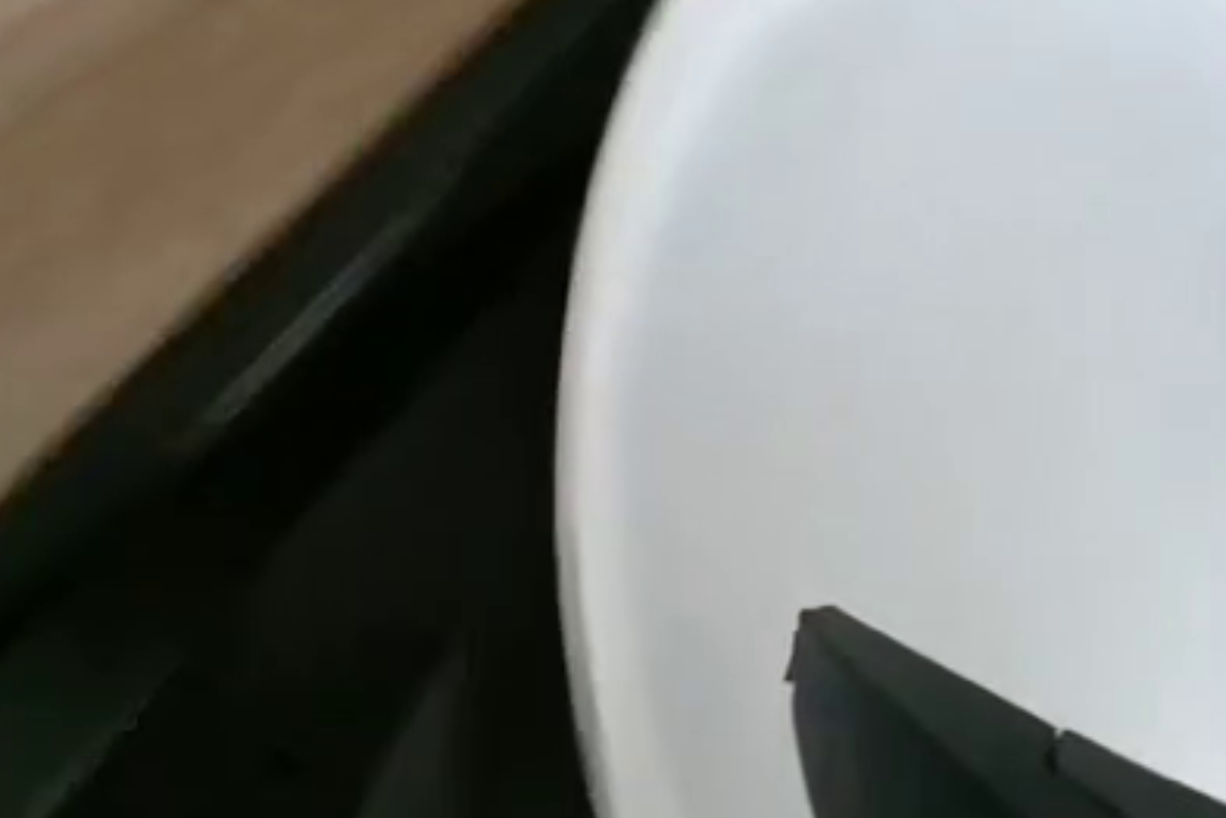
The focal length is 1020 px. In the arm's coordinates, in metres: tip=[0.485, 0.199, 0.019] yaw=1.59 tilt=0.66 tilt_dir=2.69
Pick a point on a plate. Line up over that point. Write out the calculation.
Plate: pixel (1124, 304)
Spot straight below the gripper: (583, 673)
Offset right in the picture ≈ 0.096 m
Offset up in the picture ≈ 0.062 m
Picture right, in the arm's axes = (cos(yaw), sin(yaw)) = (cos(1.59), sin(1.59)) = (-0.019, 1.000)
Picture up, in the arm's axes = (-sin(yaw), cos(yaw)) = (-1.000, -0.019)
Move = offset right × picture right + offset up × picture up = 0.096 × (-0.019, 1.000) + 0.062 × (-1.000, -0.019) = (-0.064, 0.095) m
Target = tip + move = (0.485, 0.199) + (-0.064, 0.095) = (0.421, 0.294) m
Length of the move = √((-0.064)² + 0.095²) = 0.115 m
Lined up already (within 0.02 m)? 0.115 ≥ 0.02, so no
